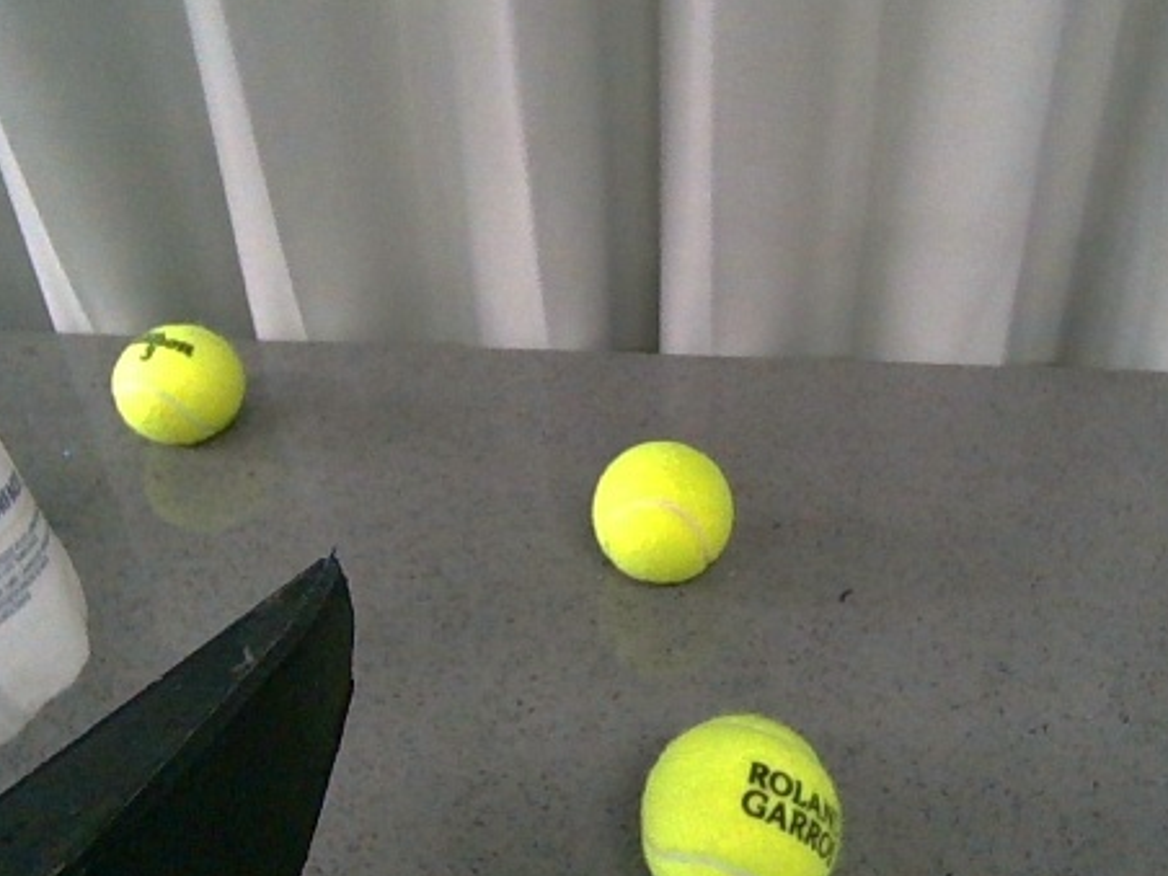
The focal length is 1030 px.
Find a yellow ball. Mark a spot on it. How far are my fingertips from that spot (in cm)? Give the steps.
Where the fingertips would meet: at (762, 595), depth ≈ 10.0 cm
Yellow ball: at (740, 810), depth ≈ 32.6 cm
Forward = object depth − fingertip depth = 32.6 − 10.0 = 22.6 cm
Right of the fingertips ≈ 1.1 cm
Down from the fingertips ≈ 11.9 cm
Straight-line distance = √(forward² + right² + down²) = √(22.6² + 1.1² + 11.9²) = 25.6 cm
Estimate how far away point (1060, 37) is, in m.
0.572
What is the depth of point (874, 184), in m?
0.669
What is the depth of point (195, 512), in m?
0.547
